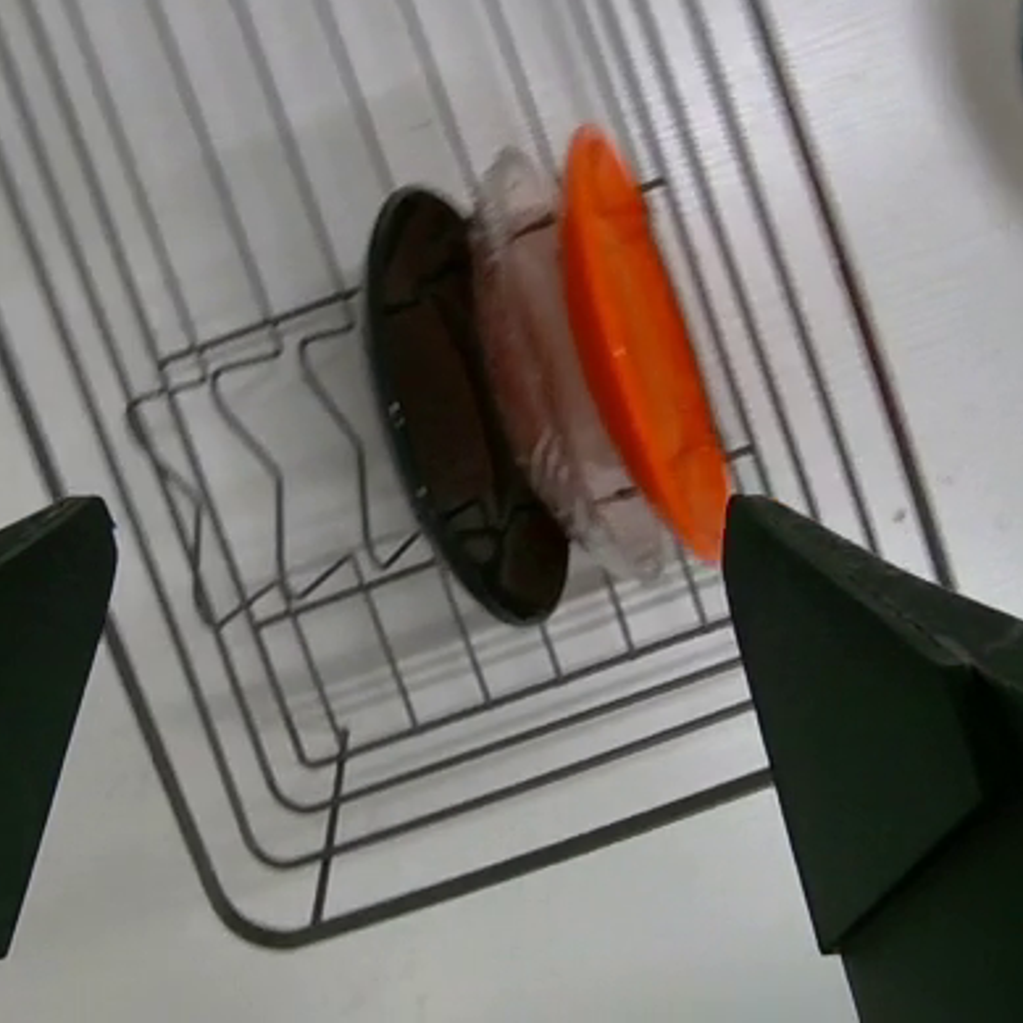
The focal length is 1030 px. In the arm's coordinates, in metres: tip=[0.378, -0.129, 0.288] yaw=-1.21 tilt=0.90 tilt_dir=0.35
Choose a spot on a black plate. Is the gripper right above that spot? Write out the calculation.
Black plate: at (485, 522)
Where the gripper would land: (425, 468)
Error right in the image ~ 0.017 m
Error up in the image ~ -0.017 m
Image right, in the arm's axes = (cos(yaw), sin(yaw)) = (cos(-1.21), sin(-1.21)) = (0.353, -0.936)
Image up, in the arm's axes = (-sin(yaw), cos(yaw)) = (0.936, 0.353)
Move = error right * image right + error up * image up = 0.017 * (0.353, -0.936) + (-0.017) * (0.936, 0.353) = (-0.010, -0.022) m
Goal = tip + move = (0.378, -0.129) + (-0.010, -0.022) = (0.368, -0.151) m
Distance to move = sqrt((-0.010)**2 + (-0.022)**2) = 0.024 m
Lined up (within 0.02 m)? 0.024 >= 0.02, so no
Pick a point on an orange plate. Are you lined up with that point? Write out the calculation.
Orange plate: at (619, 298)
Where the gripper would land: (425, 468)
Error right in the image ~ 0.056 m
Error up in the image ~ 0.048 m
Image right, in the arm's axes = (cos(yaw), sin(yaw)) = (cos(-1.21), sin(-1.21)) = (0.353, -0.936)
Image up, in the arm's axes = (-sin(yaw), cos(yaw)) = (0.936, 0.353)
Move = error right * image right + error up * image up = 0.056 * (0.353, -0.936) + 0.048 * (0.936, 0.353) = (0.065, -0.035) m
Goal = tip + move = (0.378, -0.129) + (0.065, -0.035) = (0.443, -0.164) m
Distance to move = sqrt(0.065**2 + (-0.035)**2) = 0.074 m
Lined up (within 0.02 m)? 0.074 >= 0.02, so no
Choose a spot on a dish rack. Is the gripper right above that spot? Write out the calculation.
Dish rack: at (188, 17)
Where the gripper would land: (425, 468)
Error right in the image ~ -0.095 m
Error up in the image ~ 0.175 m
Image right, in the arm's axes = (cos(yaw), sin(yaw)) = (cos(-1.21), sin(-1.21)) = (0.353, -0.936)
Image up, in the arm's axes = (-sin(yaw), cos(yaw)) = (0.936, 0.353)
Move = error right * image right + error up * image up = -0.095 * (0.353, -0.936) + 0.175 * (0.936, 0.353) = (0.130, 0.151) m
Goal = tip + move = (0.378, -0.129) + (0.130, 0.151) = (0.508, 0.022) m
Distance to move = sqrt(0.130**2 + 0.151**2) = 0.199 m
Lined up (within 0.02 m)? 0.199 >= 0.02, so no
